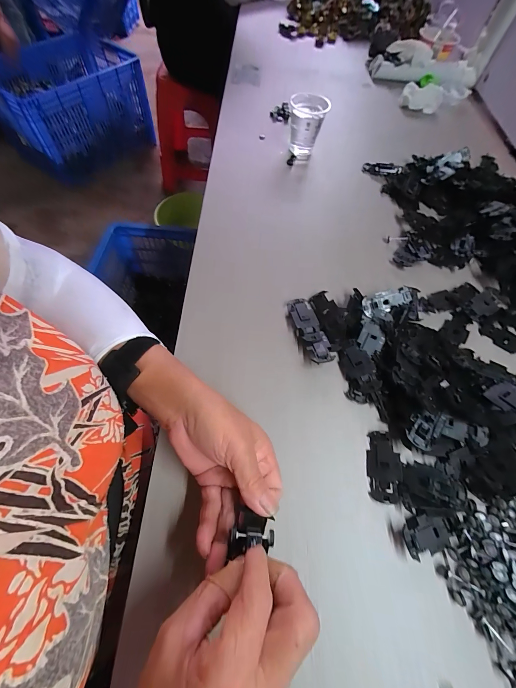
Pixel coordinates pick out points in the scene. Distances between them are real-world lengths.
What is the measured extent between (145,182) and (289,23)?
3.555ft

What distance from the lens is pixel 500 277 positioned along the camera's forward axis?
15.23 inches

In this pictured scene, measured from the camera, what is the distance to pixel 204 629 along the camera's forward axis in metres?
0.168

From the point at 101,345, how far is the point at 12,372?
0.095m

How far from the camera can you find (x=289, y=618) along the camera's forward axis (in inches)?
6.27

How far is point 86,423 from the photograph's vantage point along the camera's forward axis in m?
0.203

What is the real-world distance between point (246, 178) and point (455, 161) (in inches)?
14.27

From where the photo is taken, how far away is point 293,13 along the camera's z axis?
75.4 cm

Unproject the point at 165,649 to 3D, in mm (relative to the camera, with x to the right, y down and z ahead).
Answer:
(-52, 169, 161)

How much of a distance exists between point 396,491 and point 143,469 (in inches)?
9.93

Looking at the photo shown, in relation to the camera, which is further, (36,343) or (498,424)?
(498,424)

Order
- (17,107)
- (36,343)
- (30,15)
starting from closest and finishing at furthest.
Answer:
1. (36,343)
2. (17,107)
3. (30,15)

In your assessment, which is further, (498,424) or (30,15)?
(30,15)

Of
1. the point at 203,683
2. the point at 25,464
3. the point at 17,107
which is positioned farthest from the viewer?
the point at 17,107

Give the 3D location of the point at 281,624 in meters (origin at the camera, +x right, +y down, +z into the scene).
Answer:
(0.012, 0.152, 0.159)

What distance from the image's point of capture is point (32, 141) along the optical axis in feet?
4.136

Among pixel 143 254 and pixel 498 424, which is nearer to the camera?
pixel 498 424

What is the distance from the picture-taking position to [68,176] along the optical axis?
1355mm

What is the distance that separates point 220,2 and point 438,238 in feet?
3.458

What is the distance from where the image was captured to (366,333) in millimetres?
332

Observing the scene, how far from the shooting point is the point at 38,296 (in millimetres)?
245

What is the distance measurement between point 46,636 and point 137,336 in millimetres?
202

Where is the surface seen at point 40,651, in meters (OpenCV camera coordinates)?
(-0.114, 0.160, 0.150)
